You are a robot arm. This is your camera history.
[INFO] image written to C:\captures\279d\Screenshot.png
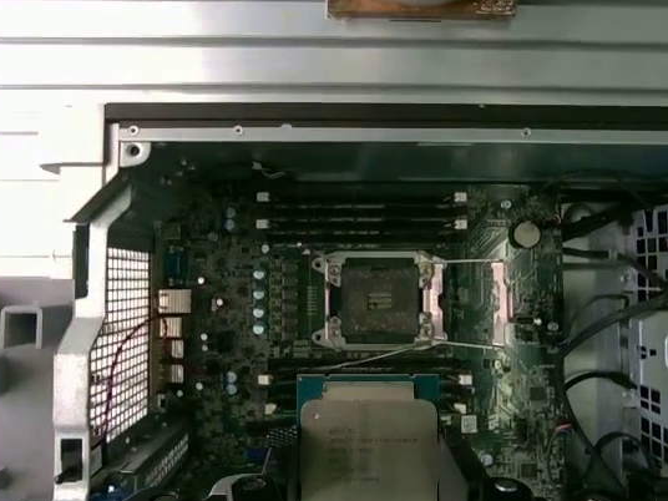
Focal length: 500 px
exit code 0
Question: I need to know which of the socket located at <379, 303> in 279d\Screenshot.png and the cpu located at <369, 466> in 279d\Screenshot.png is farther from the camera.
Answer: the socket

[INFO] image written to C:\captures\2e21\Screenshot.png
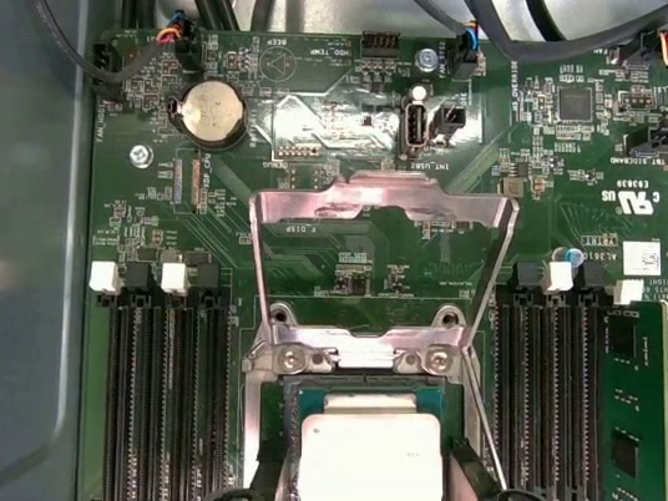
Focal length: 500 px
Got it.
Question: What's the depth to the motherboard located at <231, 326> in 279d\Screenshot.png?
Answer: approx. 37.8 cm

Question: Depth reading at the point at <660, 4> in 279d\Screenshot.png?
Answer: approx. 41.6 cm

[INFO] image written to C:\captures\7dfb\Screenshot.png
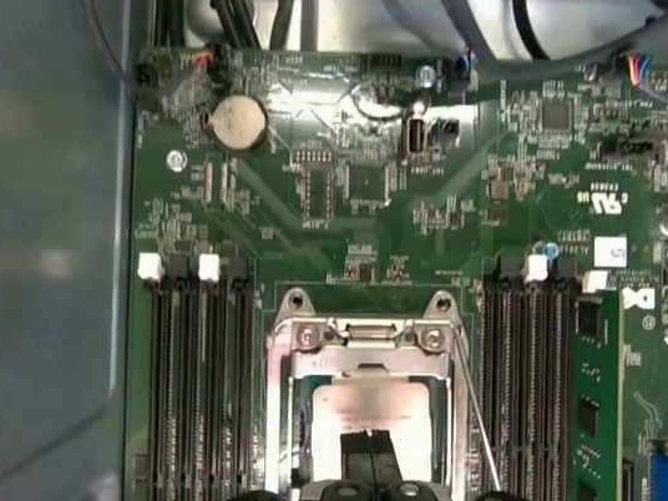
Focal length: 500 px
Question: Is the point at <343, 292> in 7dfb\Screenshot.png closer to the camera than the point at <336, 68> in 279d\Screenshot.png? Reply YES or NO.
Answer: YES

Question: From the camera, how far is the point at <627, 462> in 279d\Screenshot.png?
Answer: approx. 38.6 cm

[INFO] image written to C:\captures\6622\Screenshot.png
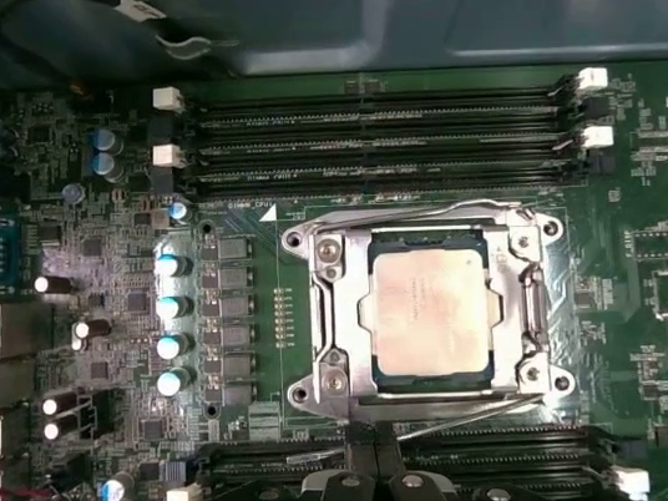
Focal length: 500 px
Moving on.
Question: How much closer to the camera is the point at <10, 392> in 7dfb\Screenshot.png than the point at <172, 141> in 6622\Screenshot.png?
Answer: 5.2 cm

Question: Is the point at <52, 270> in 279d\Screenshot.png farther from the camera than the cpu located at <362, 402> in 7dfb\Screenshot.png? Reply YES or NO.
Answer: YES

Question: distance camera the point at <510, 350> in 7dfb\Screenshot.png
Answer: approx. 18.5 cm

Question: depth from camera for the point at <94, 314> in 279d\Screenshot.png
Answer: approx. 24.4 cm

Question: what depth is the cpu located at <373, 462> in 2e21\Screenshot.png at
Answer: approx. 14.7 cm

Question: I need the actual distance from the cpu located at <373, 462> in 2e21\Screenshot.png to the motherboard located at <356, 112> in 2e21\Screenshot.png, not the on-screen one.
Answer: approx. 11.2 cm

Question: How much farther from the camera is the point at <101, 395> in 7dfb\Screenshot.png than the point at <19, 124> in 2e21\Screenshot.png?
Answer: 4.1 cm

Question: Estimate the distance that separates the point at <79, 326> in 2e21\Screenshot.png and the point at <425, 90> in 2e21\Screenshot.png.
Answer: approx. 13.3 cm

